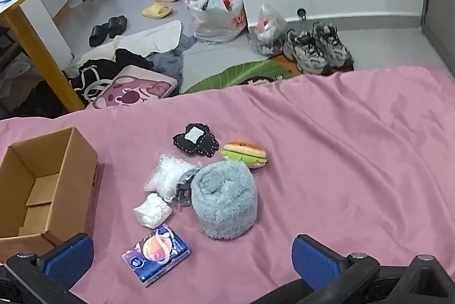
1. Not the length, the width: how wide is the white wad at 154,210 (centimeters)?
Roughly 4.3 cm.
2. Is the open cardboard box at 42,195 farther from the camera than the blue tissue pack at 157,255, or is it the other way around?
The more distant is the open cardboard box.
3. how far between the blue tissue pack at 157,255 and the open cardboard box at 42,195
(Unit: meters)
0.271 m or so.
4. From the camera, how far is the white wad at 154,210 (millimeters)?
About 389 mm from the camera.
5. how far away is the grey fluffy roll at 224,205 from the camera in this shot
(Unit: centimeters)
32.7 cm.
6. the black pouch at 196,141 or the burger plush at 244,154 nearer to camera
Looks like the burger plush.
